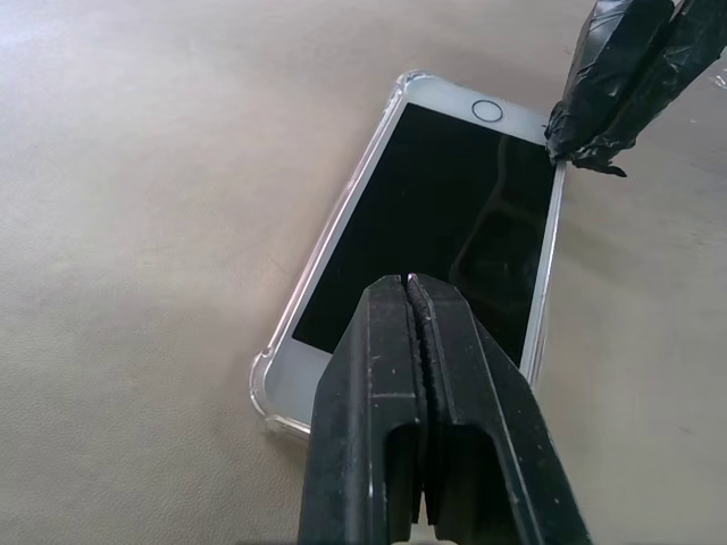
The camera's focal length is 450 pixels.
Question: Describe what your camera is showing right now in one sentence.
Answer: A white smartphone in a clear case lies screen-up on a beige textured surface, with black gripper jaws in the foreground and something wrapped in shiny black material at the upper right.

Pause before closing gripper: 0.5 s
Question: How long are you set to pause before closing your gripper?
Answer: I am set to pause for 0.5 s before closing my gripper.

Question: closer to camera: the spot at (610,480) or the white smartphone at (454,226)?
Answer: That would be the spot at (610,480).

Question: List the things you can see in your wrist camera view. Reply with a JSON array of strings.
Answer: ["white smartphone in a clear case", "black gripper jaws", "object wrapped in shiny black material", "beige textured surface"]

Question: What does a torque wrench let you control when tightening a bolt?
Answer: The amount of torque applied

Question: How far is it from the spot at (610,480) over to the white smartphone at (454,226), in metres?
Answer: It comes to 0.069 metres.

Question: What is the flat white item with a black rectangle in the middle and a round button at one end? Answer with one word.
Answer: Smartphone

